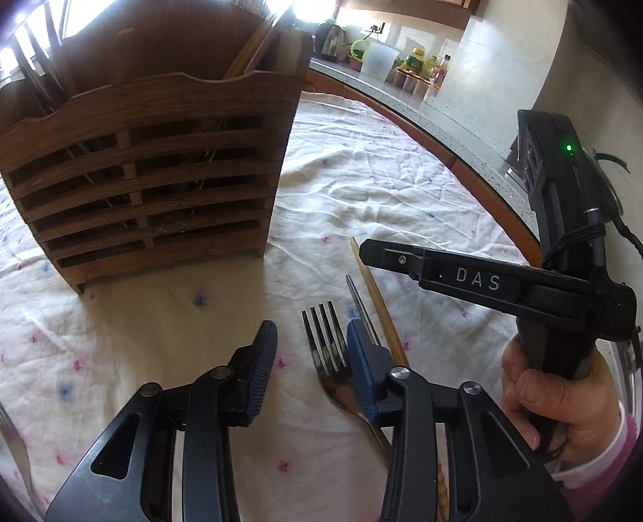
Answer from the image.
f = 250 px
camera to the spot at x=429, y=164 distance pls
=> 35.7 cm
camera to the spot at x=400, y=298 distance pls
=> 17.2 cm
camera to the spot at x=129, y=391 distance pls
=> 8.9 cm
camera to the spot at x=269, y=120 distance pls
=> 9.3 cm
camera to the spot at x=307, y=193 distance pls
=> 21.9 cm
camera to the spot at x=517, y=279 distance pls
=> 6.7 cm
